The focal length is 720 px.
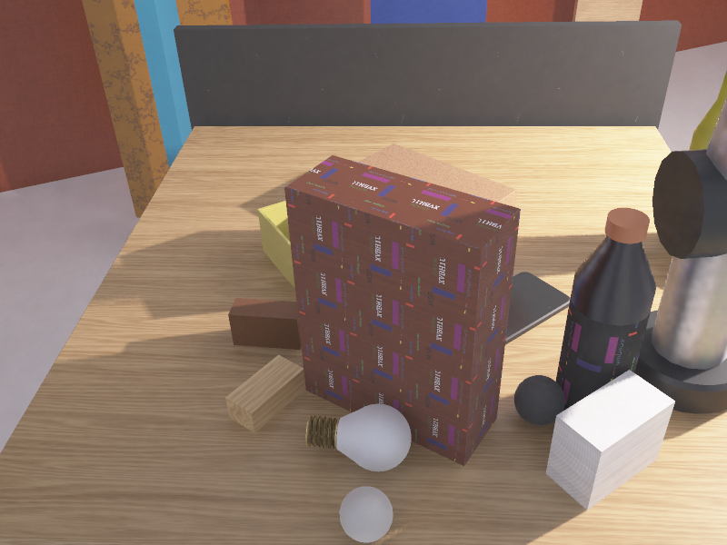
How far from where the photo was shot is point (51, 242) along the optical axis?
2.454 metres

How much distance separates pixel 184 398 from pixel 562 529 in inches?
13.68

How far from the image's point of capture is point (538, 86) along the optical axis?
1099 millimetres

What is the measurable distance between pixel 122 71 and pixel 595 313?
2033mm

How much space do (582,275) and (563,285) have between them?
230 millimetres

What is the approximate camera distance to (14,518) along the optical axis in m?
0.569

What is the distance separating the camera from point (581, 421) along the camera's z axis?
543 millimetres

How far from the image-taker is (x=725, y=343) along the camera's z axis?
0.618m

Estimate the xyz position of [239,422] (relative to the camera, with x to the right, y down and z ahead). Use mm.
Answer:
(-110, 133, 641)

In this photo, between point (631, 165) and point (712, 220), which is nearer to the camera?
point (712, 220)

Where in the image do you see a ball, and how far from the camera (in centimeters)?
[539,400], 60.4 centimeters

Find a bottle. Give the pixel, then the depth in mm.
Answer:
(607, 309), 551 mm

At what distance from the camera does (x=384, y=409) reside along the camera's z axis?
0.580m

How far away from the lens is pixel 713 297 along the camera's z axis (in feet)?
1.920

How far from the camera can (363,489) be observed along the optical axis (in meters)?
0.536

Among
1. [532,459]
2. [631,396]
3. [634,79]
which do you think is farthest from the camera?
[634,79]

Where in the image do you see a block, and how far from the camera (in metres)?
(265, 393), 0.635 metres

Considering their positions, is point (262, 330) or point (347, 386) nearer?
point (347, 386)

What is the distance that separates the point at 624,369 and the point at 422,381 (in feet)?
0.548

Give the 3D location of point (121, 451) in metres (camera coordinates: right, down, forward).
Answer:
(-0.207, 0.154, 0.620)
